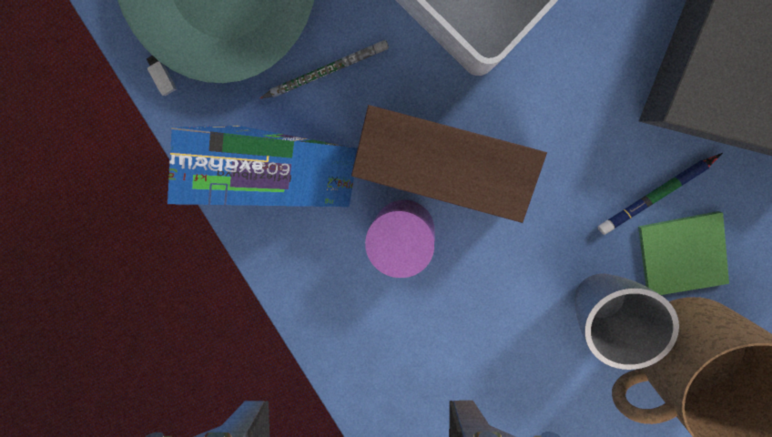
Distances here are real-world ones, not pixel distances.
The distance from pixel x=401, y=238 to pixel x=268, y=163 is 11cm.
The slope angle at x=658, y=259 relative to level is 0°.
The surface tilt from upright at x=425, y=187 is 90°.
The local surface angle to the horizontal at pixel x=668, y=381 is 90°.
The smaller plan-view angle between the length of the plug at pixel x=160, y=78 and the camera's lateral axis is 65°.
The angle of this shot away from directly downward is 14°.
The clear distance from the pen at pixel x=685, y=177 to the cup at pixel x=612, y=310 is 3cm.
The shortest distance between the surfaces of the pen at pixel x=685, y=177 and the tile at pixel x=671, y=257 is 1cm.
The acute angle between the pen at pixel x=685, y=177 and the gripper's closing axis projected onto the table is 37°.
